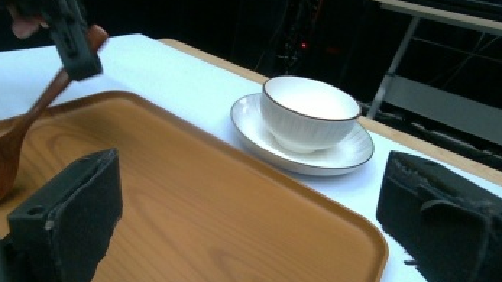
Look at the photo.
> Width across the bowl, please. Roughly is fine.
Edge to edge, the bowl spans 10 centimetres.
> Range to the bowl? Roughly is fine.
The distance from the camera to the bowl is 33 centimetres.
